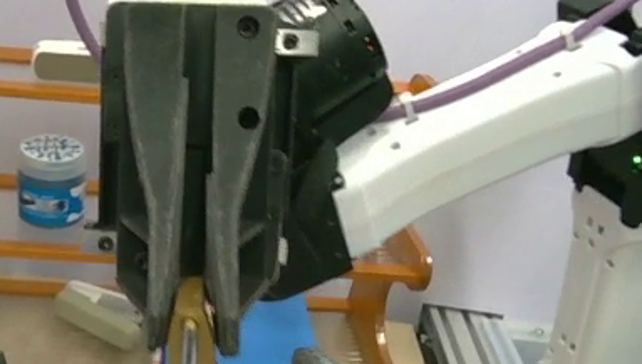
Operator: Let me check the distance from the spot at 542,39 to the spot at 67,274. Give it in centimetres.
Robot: 57.1 cm
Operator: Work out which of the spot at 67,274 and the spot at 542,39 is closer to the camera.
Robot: the spot at 542,39
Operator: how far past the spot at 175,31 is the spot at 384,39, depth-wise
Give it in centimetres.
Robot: 55.1 cm
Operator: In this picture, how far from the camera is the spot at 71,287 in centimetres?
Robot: 75.1 cm
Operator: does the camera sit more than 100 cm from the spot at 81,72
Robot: no
